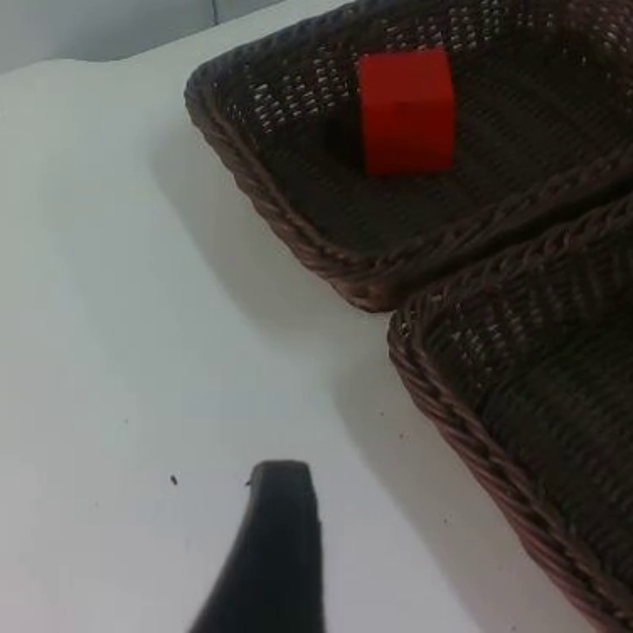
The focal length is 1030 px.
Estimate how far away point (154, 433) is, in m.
0.52
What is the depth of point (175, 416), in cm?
52.0
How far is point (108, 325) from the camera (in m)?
0.56
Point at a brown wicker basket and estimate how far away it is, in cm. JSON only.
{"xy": [591, 64], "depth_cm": 63.9}
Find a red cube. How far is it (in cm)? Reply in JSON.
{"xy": [404, 86], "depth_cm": 56.2}
